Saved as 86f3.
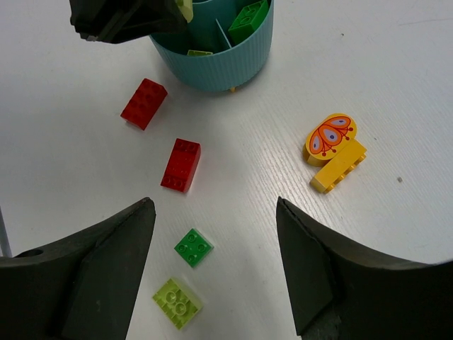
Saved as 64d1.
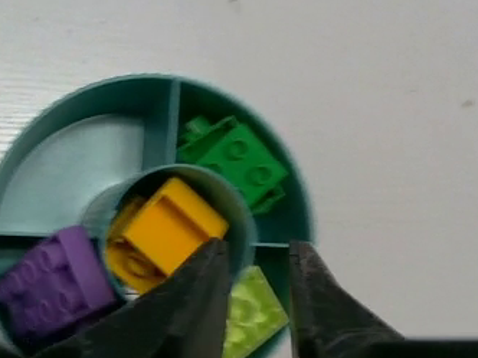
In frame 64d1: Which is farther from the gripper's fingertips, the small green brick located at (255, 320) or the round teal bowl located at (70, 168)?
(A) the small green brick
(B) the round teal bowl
B
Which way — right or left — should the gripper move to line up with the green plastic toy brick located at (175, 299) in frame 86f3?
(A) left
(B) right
A
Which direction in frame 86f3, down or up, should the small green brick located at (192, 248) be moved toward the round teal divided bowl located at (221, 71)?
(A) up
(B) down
A
